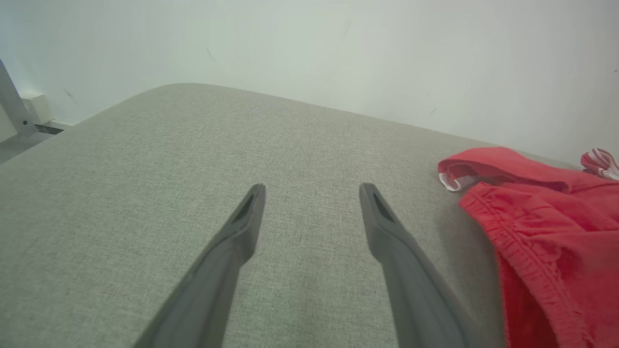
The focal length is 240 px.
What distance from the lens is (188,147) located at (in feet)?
0.867

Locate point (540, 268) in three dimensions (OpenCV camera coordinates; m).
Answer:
(0.150, 0.056, 0.143)

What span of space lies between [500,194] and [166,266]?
26.9 cm

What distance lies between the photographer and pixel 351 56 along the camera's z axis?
563 millimetres

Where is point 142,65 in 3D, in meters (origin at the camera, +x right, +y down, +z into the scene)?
(-0.451, -0.319, 0.612)

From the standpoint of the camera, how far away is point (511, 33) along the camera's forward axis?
1.648 ft

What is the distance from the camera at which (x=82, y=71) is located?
632 millimetres

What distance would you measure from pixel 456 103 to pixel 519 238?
56.1 centimetres

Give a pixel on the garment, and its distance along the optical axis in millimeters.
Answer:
[546, 227], 152 millimeters

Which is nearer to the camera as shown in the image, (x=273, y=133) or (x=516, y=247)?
(x=516, y=247)

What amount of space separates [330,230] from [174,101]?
328mm

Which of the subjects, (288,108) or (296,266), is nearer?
(296,266)

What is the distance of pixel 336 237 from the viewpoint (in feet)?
0.660

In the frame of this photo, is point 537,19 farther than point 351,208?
Yes

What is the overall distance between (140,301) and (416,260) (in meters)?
0.170

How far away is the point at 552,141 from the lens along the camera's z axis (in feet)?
2.049

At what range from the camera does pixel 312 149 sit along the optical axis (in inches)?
11.57

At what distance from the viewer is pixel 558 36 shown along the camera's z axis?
0.492 metres
